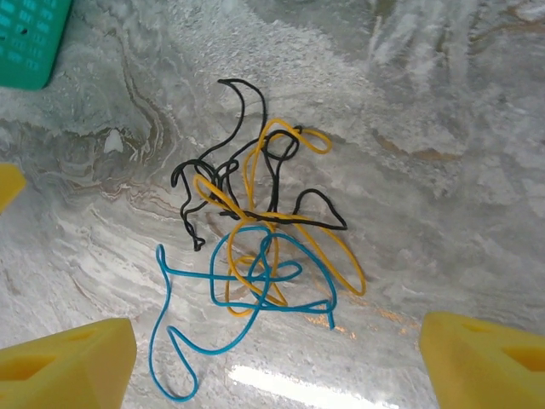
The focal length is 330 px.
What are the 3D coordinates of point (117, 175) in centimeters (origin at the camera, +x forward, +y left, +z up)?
(23.9, 11.2, 2.1)

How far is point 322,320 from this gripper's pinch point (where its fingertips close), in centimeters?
7.2

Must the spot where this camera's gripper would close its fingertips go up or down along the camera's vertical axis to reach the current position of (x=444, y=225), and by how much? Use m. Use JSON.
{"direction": "up", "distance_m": 0.027}

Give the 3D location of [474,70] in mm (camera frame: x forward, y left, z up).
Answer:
(139, -85, 57)

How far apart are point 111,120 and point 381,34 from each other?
19.6 cm

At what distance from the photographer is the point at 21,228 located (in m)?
0.293

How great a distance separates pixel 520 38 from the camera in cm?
13.3

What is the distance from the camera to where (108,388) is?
0.265 ft

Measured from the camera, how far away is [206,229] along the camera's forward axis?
197 mm

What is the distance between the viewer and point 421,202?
14.4cm

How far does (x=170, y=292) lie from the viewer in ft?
0.672

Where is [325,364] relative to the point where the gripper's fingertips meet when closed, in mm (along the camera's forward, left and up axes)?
(63, -24, -40)

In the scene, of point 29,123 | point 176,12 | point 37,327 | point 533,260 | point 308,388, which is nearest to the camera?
point 533,260

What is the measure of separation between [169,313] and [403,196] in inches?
5.94

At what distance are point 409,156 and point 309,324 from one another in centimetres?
9.2

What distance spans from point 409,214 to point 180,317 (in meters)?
0.143

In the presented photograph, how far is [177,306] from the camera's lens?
0.201 metres

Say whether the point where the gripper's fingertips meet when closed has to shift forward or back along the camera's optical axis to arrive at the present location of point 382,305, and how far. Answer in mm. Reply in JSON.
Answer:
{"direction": "forward", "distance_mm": 54}

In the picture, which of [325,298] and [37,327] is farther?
[37,327]

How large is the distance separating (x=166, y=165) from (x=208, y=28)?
0.302 ft

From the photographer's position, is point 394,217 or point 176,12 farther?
point 176,12

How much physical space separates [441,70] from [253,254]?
4.95 inches

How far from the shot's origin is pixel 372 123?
0.157 meters

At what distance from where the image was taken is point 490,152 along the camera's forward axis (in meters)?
0.134

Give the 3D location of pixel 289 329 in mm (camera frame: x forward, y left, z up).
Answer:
(167, -8, -62)

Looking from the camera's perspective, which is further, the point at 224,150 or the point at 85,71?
the point at 85,71

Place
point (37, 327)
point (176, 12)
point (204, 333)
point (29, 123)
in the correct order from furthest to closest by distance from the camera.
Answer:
point (29, 123) > point (37, 327) > point (176, 12) > point (204, 333)
